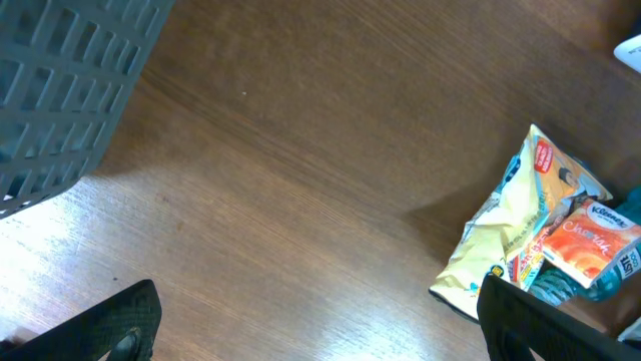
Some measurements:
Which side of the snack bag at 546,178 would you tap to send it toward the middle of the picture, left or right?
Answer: Right.
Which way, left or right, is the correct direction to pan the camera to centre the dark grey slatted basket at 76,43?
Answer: Left.
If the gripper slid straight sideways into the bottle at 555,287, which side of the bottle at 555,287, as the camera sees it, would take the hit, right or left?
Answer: Left.
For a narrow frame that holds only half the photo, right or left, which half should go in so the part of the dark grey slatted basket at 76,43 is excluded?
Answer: Right.
